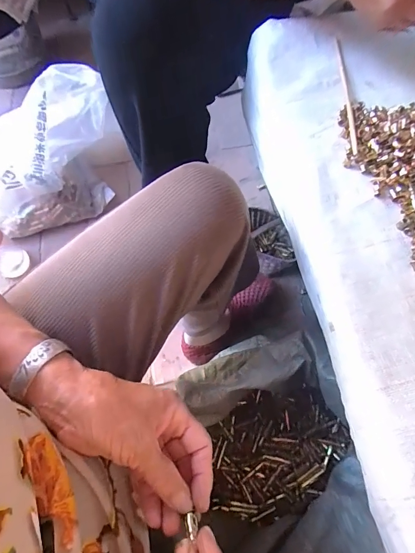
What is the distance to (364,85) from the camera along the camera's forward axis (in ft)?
1.429

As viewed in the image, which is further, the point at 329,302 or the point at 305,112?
the point at 305,112

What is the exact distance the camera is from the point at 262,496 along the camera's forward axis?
0.503 m

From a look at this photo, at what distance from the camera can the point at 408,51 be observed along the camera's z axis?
0.459m

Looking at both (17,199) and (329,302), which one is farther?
(17,199)

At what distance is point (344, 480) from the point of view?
1.563 ft

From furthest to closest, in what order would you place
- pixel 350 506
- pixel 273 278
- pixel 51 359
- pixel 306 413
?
pixel 273 278 > pixel 306 413 > pixel 350 506 > pixel 51 359

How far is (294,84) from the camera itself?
0.434 m

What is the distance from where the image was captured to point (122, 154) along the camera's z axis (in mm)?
909

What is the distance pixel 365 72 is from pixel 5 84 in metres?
1.057

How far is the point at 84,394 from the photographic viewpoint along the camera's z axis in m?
0.244

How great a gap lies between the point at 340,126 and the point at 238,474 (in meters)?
0.497

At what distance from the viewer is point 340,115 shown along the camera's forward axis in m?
0.408

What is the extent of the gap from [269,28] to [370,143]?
23.8cm

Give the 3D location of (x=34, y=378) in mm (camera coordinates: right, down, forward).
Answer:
(-125, 74, 248)

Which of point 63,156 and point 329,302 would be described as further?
point 63,156

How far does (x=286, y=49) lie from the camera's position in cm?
45.7

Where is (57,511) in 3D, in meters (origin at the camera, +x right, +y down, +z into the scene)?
(-0.089, 0.140, 0.205)

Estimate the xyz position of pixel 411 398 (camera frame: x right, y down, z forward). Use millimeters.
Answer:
(172, 103, 289)

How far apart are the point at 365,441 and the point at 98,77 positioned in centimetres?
85.2

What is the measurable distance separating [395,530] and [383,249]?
0.239 m

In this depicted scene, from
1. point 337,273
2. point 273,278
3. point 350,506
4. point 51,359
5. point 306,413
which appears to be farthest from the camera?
point 273,278

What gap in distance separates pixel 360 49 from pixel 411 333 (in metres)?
0.386
